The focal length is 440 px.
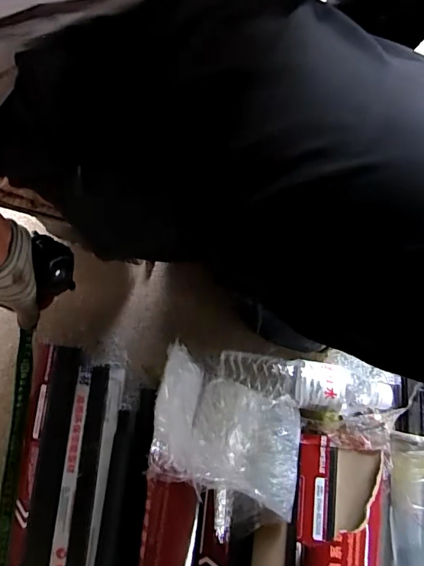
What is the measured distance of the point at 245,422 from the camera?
525 mm

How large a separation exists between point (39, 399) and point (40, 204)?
27.5cm

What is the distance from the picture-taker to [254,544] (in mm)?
535

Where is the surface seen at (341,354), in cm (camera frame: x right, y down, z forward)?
(18.3, 10.1, 61.5)

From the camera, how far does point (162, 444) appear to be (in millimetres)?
425

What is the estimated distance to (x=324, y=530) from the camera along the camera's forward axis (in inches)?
20.27

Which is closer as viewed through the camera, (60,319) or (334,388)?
(334,388)

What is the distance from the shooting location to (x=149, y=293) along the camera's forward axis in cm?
62.6

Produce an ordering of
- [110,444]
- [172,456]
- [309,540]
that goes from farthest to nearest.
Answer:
1. [110,444]
2. [309,540]
3. [172,456]

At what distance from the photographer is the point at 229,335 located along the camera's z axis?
2.000ft

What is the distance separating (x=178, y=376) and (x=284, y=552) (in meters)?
0.262

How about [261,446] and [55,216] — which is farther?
[261,446]

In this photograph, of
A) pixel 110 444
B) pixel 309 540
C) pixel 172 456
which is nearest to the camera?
pixel 172 456

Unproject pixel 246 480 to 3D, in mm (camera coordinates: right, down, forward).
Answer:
(40, 229, 505)

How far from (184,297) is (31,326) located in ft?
0.683

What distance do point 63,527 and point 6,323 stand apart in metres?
0.281

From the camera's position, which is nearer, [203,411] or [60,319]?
[203,411]

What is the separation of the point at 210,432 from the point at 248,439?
0.175 ft

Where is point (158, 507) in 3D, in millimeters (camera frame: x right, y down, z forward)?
(-62, 260, 505)

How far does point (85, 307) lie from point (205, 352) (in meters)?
0.183

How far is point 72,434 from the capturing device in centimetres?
57.4

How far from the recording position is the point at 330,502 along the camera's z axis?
1.732ft

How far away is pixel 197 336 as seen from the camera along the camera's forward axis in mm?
612
